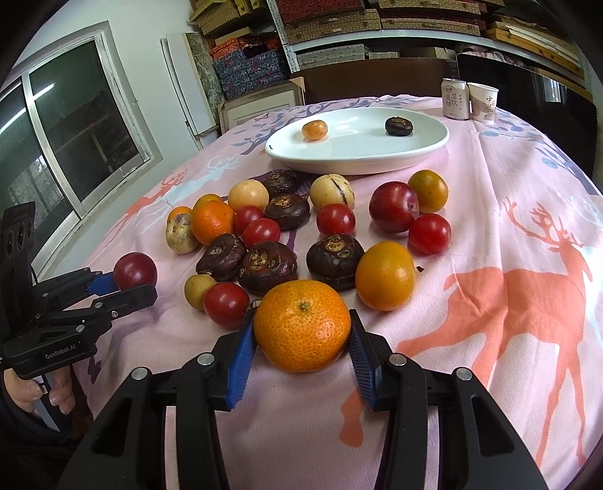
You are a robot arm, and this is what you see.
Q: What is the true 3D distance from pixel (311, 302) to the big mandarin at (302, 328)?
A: Roughly 1.2 centimeters.
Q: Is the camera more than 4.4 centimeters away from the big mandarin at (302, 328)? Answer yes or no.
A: Yes
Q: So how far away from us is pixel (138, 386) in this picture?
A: It's about 5.3 centimeters away.
